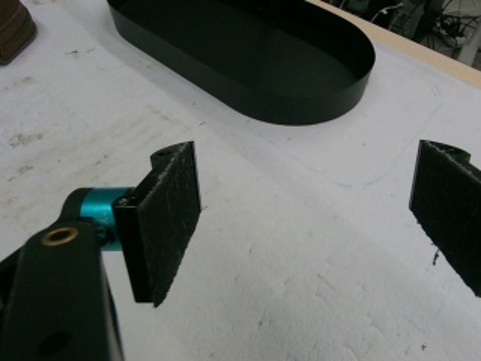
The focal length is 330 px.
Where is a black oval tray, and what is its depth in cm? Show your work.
Location: (274, 54)
Edges: (161, 62), (373, 62)
Apparent size = 373 - 161 = 212 px
Actual size ≈ 19.5 cm
Depth = focal length × actual size / apparent size = 330 × 19.5 / 212 = 30.4 cm
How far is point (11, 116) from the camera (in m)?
0.250
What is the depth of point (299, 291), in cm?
18.5
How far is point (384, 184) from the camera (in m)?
0.239
